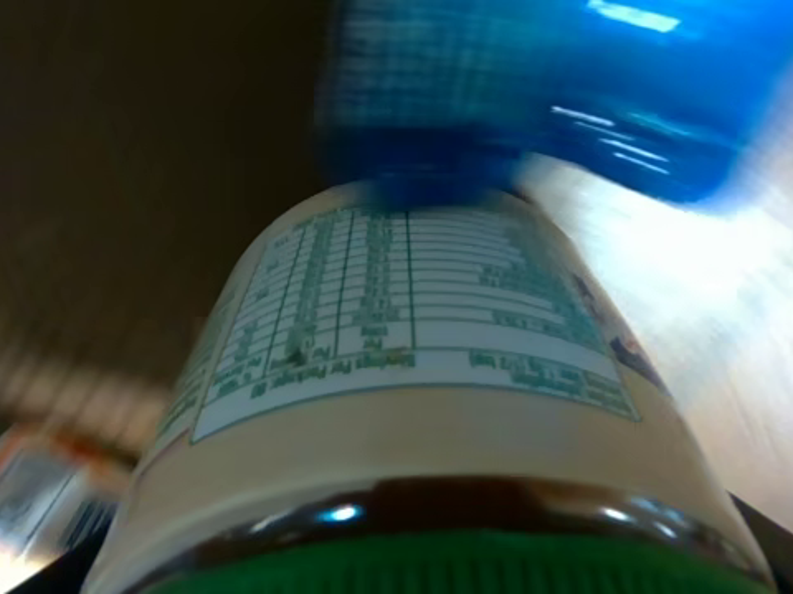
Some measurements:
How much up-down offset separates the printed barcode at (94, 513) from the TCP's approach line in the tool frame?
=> Down 0.01 m
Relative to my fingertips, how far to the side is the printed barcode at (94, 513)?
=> Left 0.06 m
